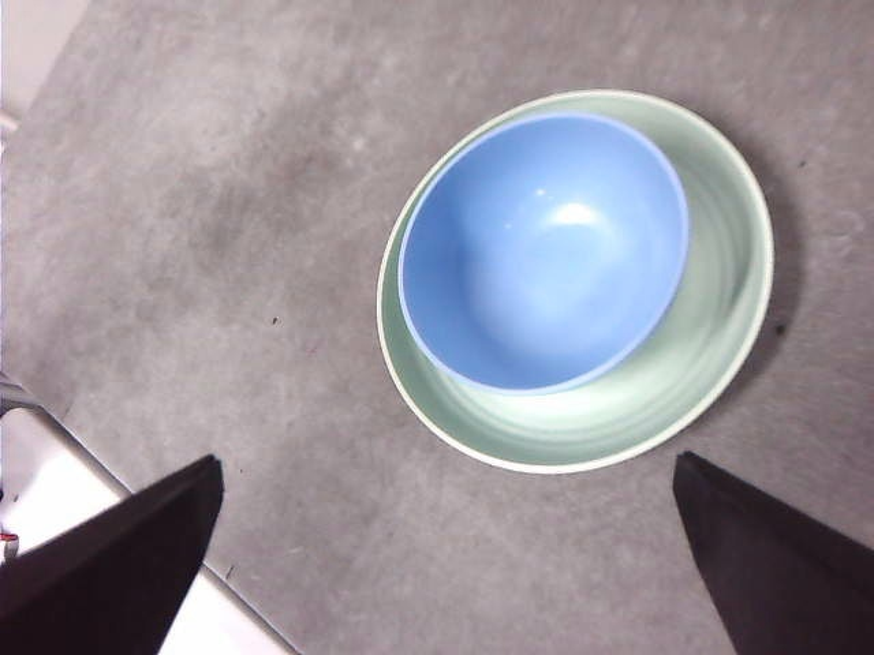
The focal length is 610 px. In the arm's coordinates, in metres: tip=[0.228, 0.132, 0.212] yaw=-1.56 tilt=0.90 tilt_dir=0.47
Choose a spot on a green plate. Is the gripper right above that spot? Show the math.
Green plate: pixel (598, 423)
Going straight down, the gripper lands at: (654, 542)
Error right in the picture ≈ -0.017 m
Error up in the picture ≈ 0.054 m
Picture right, in the arm's axes = (cos(yaw), sin(yaw)) = (cos(-1.56), sin(-1.56)) = (0.011, -1.000)
Picture up, in the arm's axes = (-sin(yaw), cos(yaw)) = (1.000, 0.011)
Move = error right × picture right + error up × picture up = -0.017 × (0.011, -1.000) + 0.054 × (1.000, 0.011) = (0.054, 0.018) m
New position = tip + move = (0.228, 0.132) + (0.054, 0.018) = (0.282, 0.150) m
Distance to move = √(0.054² + 0.018²) = 0.057 m
Lined up (within 0.02 m)? 0.057 ≥ 0.02, so no
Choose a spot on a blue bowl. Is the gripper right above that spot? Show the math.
Blue bowl: pixel (544, 244)
Going straight down, the gripper lands at: (654, 542)
Error right in the picture ≈ -0.036 m
Error up in the picture ≈ 0.154 m
Picture right, in the arm's axes = (cos(yaw), sin(yaw)) = (cos(-1.56), sin(-1.56)) = (0.011, -1.000)
Picture up, in the arm's axes = (-sin(yaw), cos(yaw)) = (1.000, 0.011)
Move = error right × picture right + error up × picture up = -0.036 × (0.011, -1.000) + 0.154 × (1.000, 0.011) = (0.154, 0.038) m
New position = tip + move = (0.228, 0.132) + (0.154, 0.038) = (0.382, 0.170) m
Distance to move = √(0.154² + 0.038²) = 0.159 m
Lined up (within 0.02 m)? 0.159 ≥ 0.02, so no
